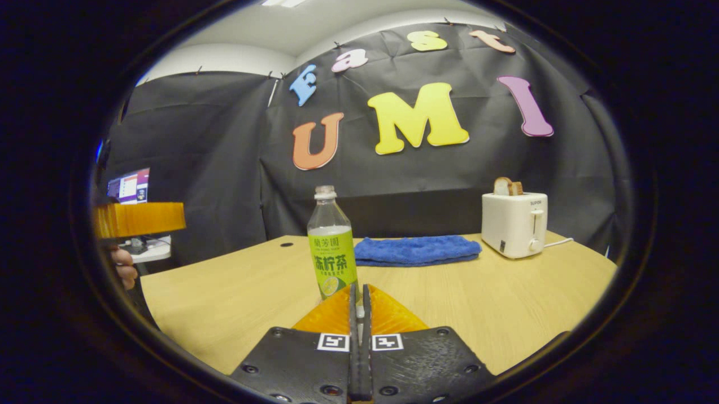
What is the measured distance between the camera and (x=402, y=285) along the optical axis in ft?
0.99

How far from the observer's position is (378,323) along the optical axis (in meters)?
0.08

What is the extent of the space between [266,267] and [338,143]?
1.992 ft

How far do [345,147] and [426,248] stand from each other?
1.767 ft

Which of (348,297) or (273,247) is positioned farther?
(273,247)

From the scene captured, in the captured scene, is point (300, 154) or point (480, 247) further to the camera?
point (300, 154)

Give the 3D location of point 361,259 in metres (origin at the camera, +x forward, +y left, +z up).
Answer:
(0.449, -0.004, -0.169)

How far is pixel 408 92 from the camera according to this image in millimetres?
593

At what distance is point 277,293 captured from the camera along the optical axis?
0.29m

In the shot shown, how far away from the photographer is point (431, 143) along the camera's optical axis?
55.8cm

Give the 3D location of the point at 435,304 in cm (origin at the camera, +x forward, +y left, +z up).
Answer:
(22.0, -11.7, -17.8)

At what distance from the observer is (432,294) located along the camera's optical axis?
25.3 cm

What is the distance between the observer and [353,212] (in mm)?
701

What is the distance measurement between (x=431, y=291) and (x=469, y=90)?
737 millimetres

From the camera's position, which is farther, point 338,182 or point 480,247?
point 338,182

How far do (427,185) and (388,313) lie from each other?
534mm

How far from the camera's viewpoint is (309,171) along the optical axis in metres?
0.81
